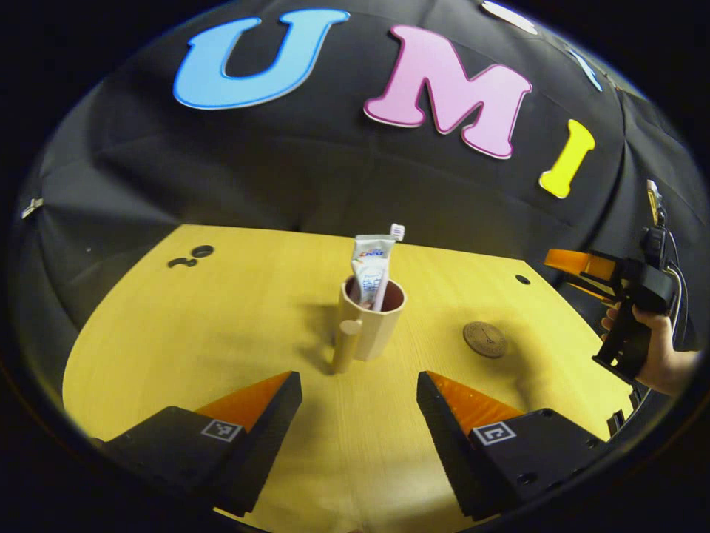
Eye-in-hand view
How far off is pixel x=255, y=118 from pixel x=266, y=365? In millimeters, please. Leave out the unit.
477

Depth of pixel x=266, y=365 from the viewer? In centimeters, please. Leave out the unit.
25.4

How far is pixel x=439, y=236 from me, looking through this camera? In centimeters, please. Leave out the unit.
61.6

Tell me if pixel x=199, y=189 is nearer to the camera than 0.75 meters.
Yep.

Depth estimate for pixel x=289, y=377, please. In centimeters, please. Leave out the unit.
13.2

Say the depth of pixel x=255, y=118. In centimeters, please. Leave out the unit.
34.4

